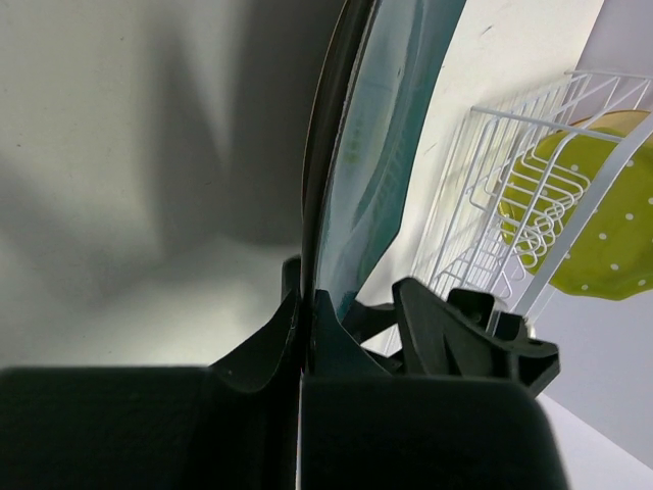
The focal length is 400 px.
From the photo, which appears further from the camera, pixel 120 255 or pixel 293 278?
pixel 293 278

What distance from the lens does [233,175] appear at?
0.571ft

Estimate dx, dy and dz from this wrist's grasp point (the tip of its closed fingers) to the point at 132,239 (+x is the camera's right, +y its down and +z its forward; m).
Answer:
(-0.069, -0.021, 0.005)

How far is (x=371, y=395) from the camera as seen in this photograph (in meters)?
0.032

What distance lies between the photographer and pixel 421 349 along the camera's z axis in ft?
0.557

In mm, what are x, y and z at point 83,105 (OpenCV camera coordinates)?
(-72, -42, 118)

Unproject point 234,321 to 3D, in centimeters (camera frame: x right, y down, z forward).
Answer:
(-5.3, 4.3, 23.2)

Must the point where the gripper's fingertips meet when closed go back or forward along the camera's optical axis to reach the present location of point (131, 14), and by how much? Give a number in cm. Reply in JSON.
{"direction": "back", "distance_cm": 3.5}

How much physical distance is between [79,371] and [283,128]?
0.161 m

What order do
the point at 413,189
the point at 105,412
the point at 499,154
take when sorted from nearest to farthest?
1. the point at 105,412
2. the point at 413,189
3. the point at 499,154

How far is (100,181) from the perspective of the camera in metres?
0.133

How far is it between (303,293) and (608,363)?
0.822 m

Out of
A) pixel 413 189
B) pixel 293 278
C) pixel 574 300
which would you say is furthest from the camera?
pixel 574 300

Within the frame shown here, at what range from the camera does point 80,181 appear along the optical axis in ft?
0.422

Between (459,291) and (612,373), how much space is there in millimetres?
637

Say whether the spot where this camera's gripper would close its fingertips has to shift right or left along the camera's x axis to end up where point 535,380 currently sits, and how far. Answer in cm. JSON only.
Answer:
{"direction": "right", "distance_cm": 11.2}

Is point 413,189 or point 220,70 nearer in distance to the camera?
point 220,70

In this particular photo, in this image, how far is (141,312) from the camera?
0.176m

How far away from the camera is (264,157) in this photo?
18.3cm

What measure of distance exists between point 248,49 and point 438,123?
0.597 feet

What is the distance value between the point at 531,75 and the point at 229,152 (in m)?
0.341

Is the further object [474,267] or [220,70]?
[474,267]

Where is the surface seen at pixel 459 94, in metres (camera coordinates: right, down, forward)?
(0.099, -0.112, 0.291)

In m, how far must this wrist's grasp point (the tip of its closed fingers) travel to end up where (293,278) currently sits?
0.081

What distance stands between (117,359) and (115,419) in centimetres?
17.3

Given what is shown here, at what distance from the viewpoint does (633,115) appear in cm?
41.4

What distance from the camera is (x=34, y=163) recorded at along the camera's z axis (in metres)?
0.117
